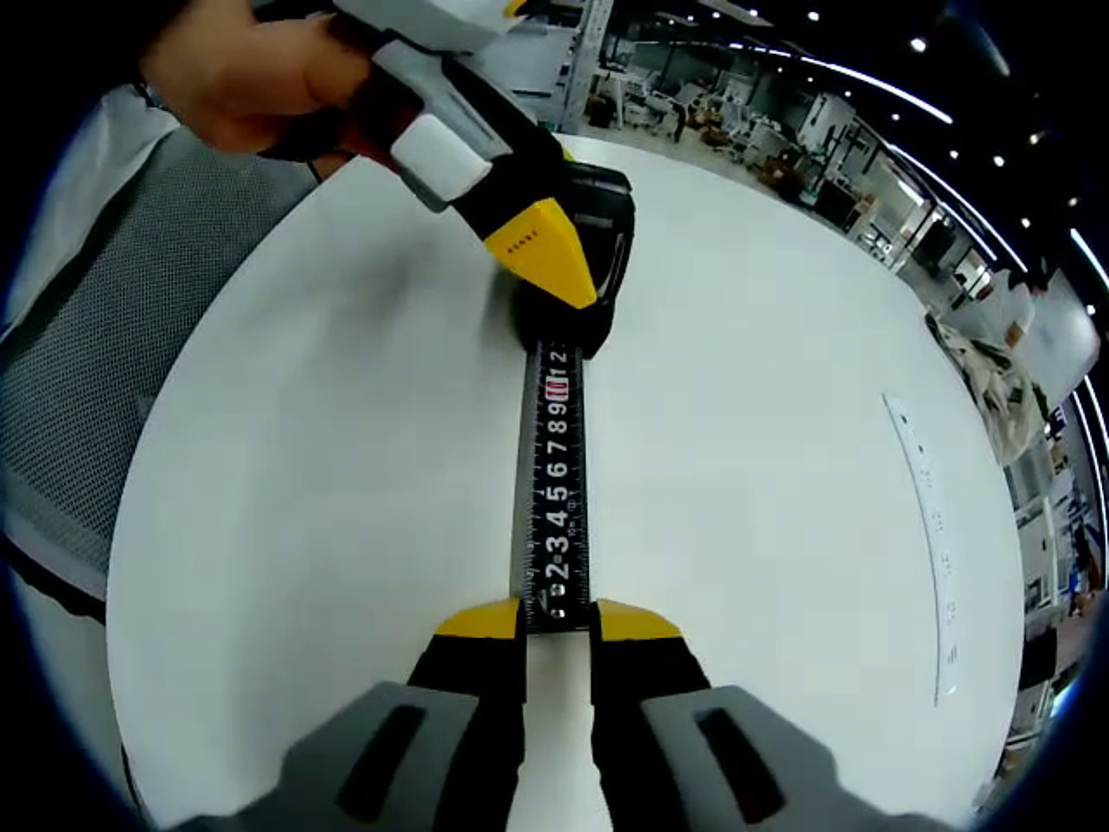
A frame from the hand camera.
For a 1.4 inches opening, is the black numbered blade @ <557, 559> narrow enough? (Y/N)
Y
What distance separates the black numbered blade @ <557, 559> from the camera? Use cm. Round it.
12 centimeters
